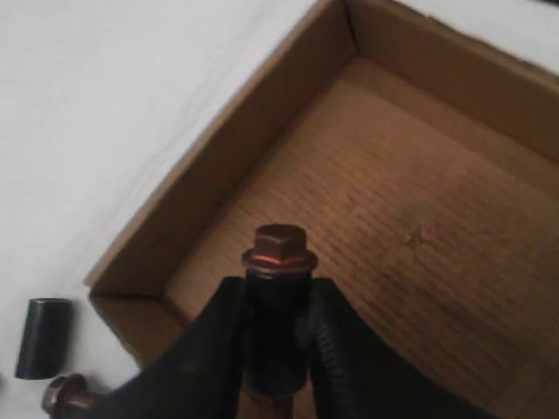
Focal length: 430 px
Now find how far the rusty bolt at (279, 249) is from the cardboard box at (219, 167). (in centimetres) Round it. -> 8
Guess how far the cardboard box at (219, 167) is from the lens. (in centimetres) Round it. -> 18
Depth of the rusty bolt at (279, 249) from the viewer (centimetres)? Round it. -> 10
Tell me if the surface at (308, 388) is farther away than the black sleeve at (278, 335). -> Yes
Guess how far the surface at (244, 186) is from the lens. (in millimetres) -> 194
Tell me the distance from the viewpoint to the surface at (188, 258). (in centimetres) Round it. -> 19
